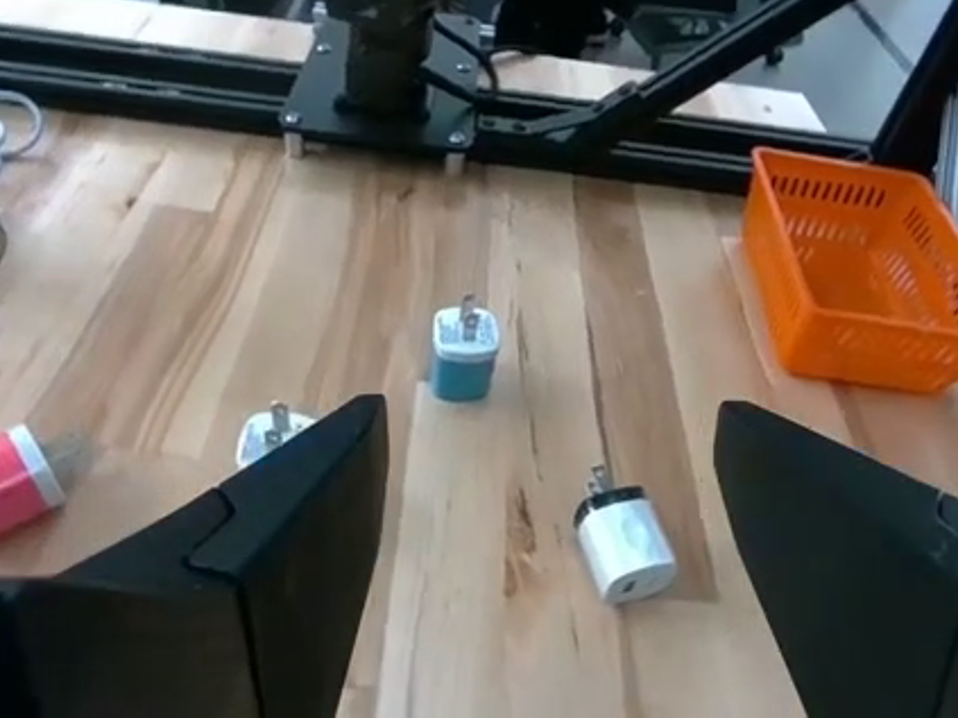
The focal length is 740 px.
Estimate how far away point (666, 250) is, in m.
0.469
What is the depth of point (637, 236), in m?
0.475
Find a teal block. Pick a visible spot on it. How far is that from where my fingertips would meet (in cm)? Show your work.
Where the fingertips would meet: pixel (556, 445), depth: about 11.0 cm
Teal block: pixel (465, 352), depth: about 33.5 cm
Ahead = object depth - fingertip depth = 33.5 - 11.0 = 22.5 cm
Right of the fingertips: about -2.0 cm
Down from the fingertips: about -0.3 cm
Straight-line distance = sqrt(ahead^2 + right^2 + down^2) = sqrt(22.5^2 + (-2.0)^2 + (-0.3)^2) = 22.6 cm
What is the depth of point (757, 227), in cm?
44.5
